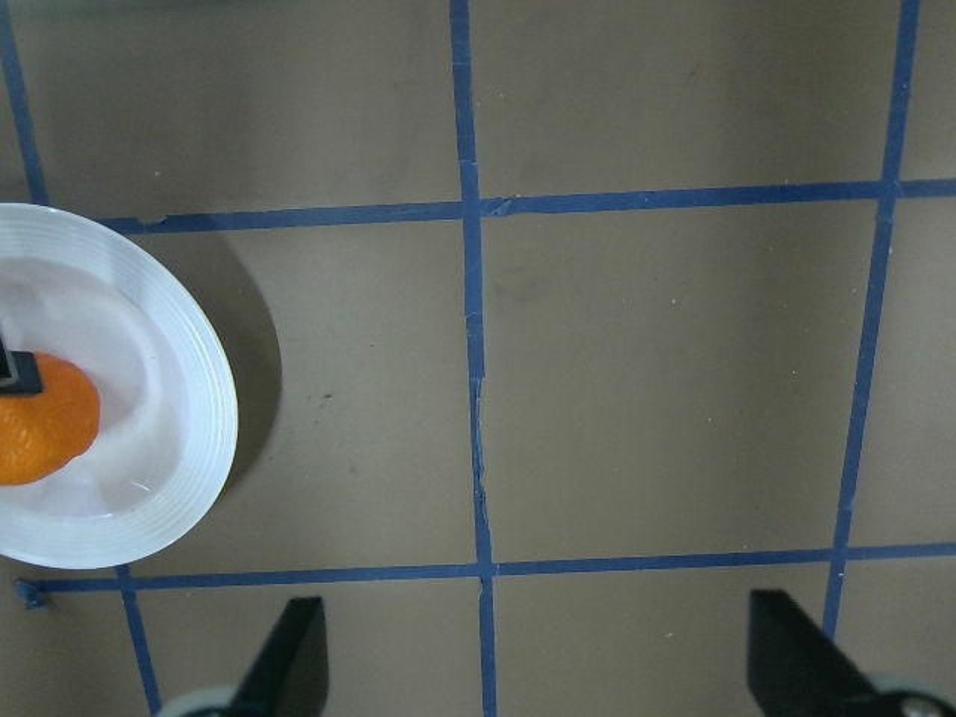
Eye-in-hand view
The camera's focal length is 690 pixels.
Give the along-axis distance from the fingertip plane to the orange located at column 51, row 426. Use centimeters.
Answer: 21.4
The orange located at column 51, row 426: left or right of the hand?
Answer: left
